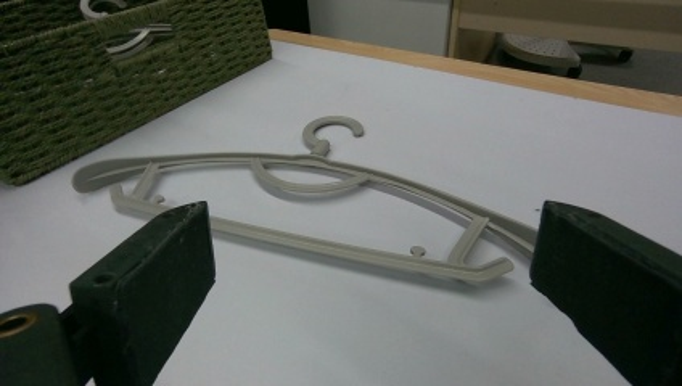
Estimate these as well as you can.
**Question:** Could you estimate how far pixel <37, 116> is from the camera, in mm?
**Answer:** 345

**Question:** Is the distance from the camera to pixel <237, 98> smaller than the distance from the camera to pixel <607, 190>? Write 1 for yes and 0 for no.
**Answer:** 0

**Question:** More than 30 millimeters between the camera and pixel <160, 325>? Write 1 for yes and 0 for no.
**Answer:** 1

